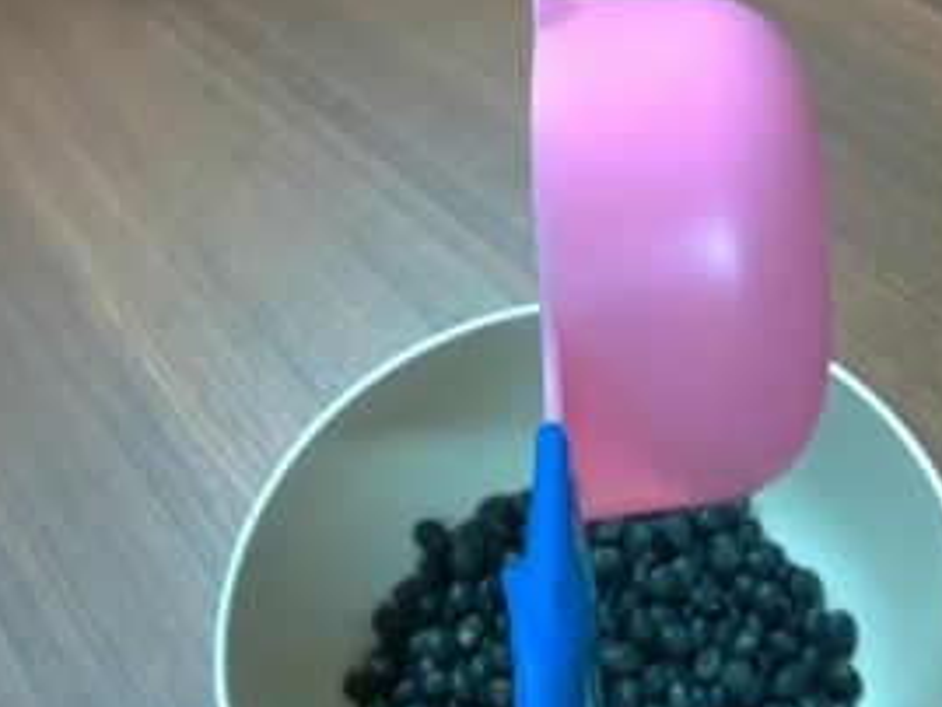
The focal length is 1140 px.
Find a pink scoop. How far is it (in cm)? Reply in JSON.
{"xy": [677, 145], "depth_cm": 11.9}
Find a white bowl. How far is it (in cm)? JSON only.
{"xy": [421, 442], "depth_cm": 31.0}
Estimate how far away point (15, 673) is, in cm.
37.0
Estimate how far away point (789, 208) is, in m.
0.12
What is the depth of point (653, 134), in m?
0.12
